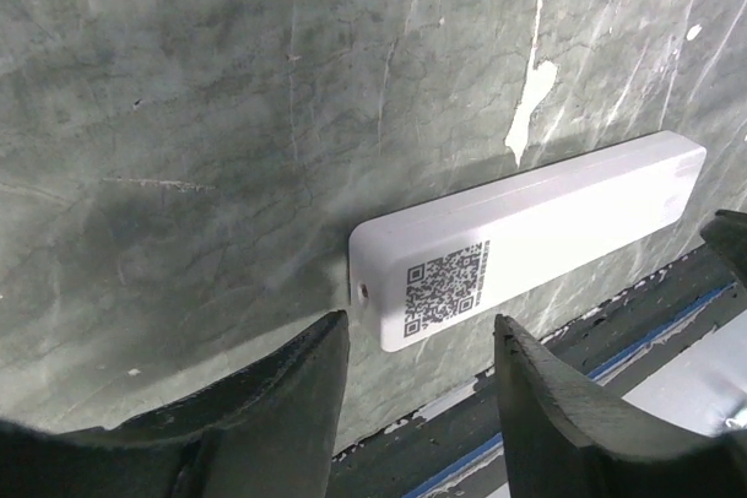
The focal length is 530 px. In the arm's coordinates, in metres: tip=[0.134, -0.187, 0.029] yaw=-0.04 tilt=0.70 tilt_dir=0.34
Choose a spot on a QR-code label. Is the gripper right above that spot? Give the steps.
QR-code label: pixel (448, 277)
Where the gripper would land: (414, 319)
Offset right in the image ≈ 0.012 m
Offset up in the image ≈ 0.010 m
Image right, in the arm's axes = (cos(yaw), sin(yaw)) = (cos(-0.04), sin(-0.04)) = (0.999, -0.040)
Image up, in the arm's axes = (-sin(yaw), cos(yaw)) = (0.040, 0.999)
Move = offset right × image right + offset up × image up = 0.012 × (0.999, -0.040) + 0.010 × (0.040, 0.999) = (0.012, 0.010) m
Goal = tip + move = (0.134, -0.187) + (0.012, 0.010) = (0.146, -0.177) m
Distance to move = √(0.012² + 0.010²) = 0.016 m
Lined up (within 0.02 m)? 0.016 < 0.02, so yes
